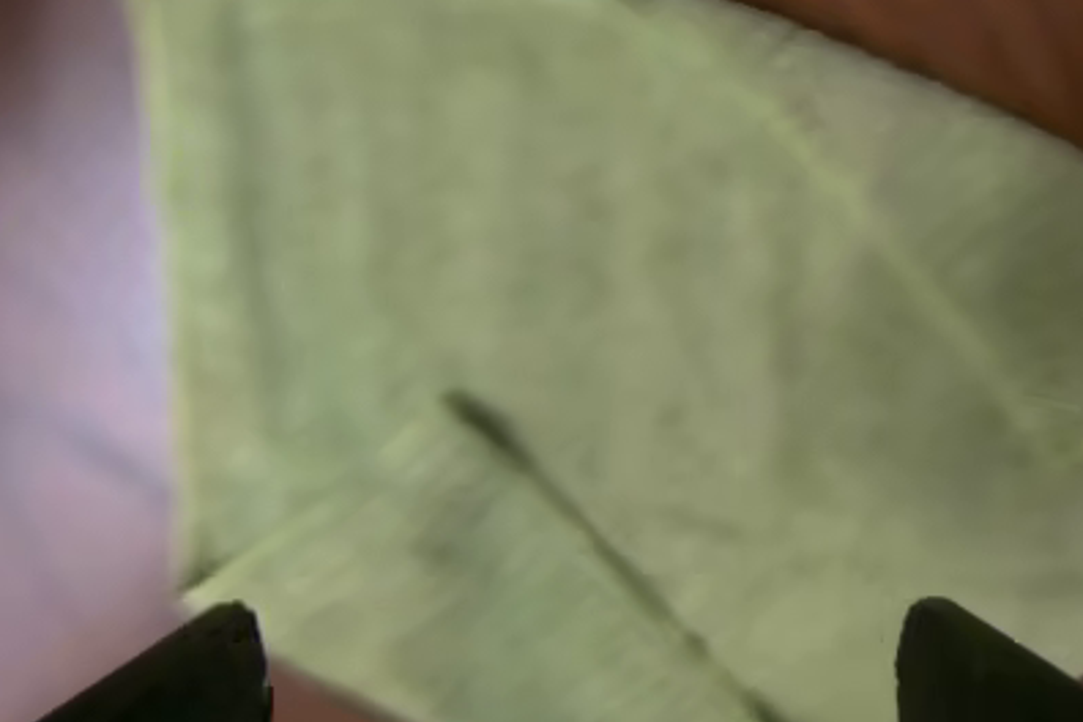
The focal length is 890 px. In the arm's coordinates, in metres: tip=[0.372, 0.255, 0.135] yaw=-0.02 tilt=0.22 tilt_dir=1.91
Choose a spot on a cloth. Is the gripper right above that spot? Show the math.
Cloth: at (717, 324)
Spot straight below the gripper: (615, 355)
Gap right in the picture ~ 0.027 m
Gap up in the picture ~ 0.010 m
Picture right, in the arm's axes = (cos(yaw), sin(yaw)) = (cos(-0.02), sin(-0.02)) = (1.000, -0.020)
Picture up, in the arm's axes = (-sin(yaw), cos(yaw)) = (0.020, 1.000)
Move = gap right * picture right + gap up * picture up = 0.027 * (1.000, -0.020) + 0.010 * (0.020, 1.000) = (0.027, 0.009) m
Target = tip + move = (0.372, 0.255) + (0.027, 0.009) = (0.399, 0.264) m
Distance to move = sqrt(0.027**2 + 0.009**2) = 0.028 m
Lined up (within 0.02 m)? 0.028 >= 0.02, so no
